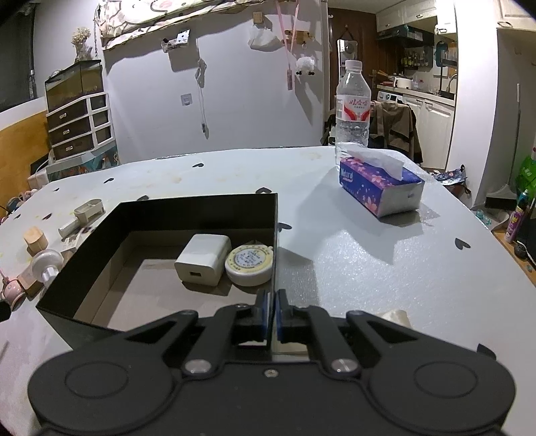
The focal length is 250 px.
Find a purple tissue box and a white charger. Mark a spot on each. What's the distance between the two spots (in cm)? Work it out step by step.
Purple tissue box: at (380, 186), depth ≈ 30.3 cm
White charger: at (203, 257), depth ≈ 23.6 cm
Difference in the image plane ≈ 22.5 cm
Depth difference = 30.3 - 23.6 = 6.7 cm
Straight-line distance = sqrt(difference in the image plane^2 + depth difference^2) = sqrt(22.5^2 + 6.7^2) = 23.5 cm
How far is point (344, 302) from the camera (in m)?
0.218
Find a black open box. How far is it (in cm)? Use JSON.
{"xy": [201, 215], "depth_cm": 27.1}
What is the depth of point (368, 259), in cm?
26.3
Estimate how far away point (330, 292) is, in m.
0.229
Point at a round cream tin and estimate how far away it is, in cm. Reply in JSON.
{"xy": [250, 263], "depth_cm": 23.9}
